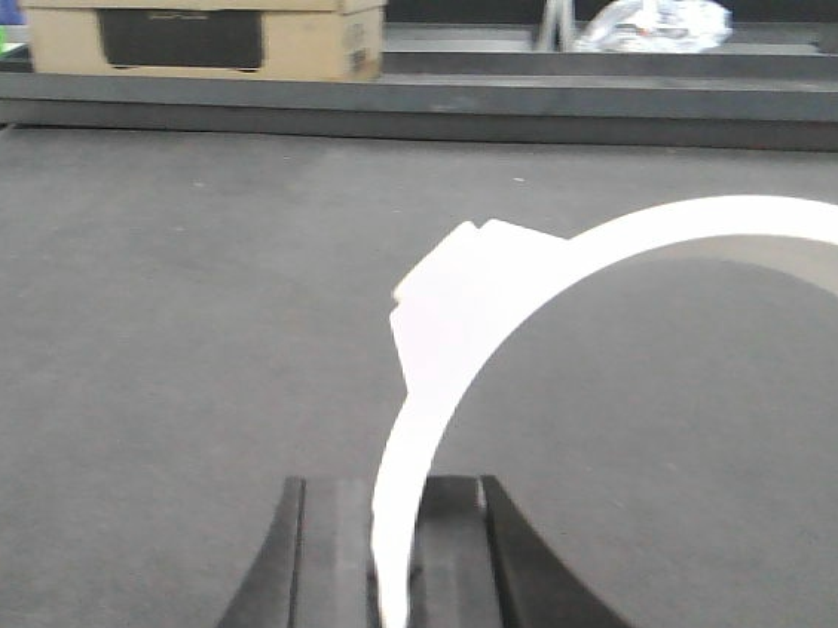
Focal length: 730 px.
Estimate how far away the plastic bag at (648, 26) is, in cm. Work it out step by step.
Real size ≈ 27.5 cm
Endpoints: (587, 26), (730, 26)
Size in pixels = 730 − 587 = 143 px
Distance from the camera = focal length × real size / size in pixels = 730 × 27.5 / 143 = 140.4 cm
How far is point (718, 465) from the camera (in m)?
0.530
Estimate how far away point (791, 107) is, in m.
0.967
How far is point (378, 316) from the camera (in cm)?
71.1
